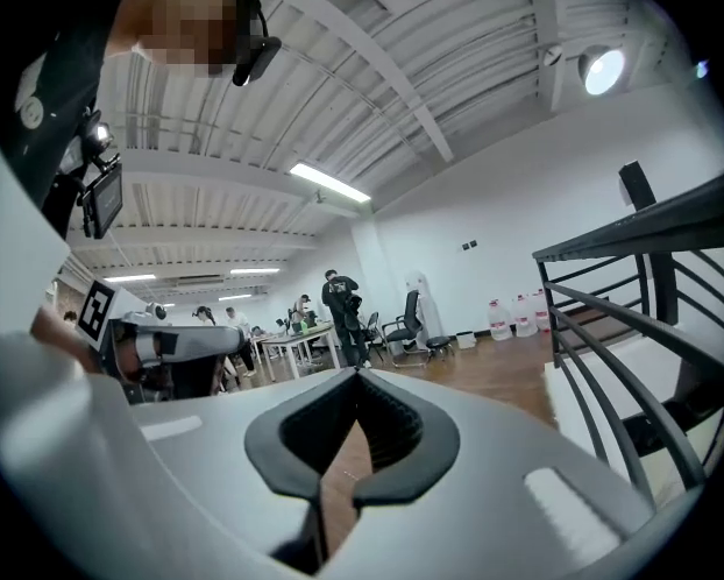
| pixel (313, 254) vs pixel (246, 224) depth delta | 159 cm |
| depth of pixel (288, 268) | 510 cm |
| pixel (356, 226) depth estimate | 323 cm |
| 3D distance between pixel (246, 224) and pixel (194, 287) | 278 cm |
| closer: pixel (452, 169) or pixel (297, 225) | Pixel (452, 169) |
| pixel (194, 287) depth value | 369 cm |
